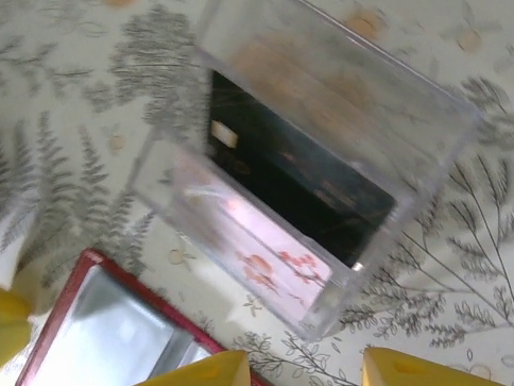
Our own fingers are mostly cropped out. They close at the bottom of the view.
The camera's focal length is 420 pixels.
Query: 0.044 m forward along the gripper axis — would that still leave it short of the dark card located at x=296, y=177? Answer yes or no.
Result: Yes.
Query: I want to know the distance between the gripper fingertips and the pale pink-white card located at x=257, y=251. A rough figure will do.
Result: About 0.10 m.
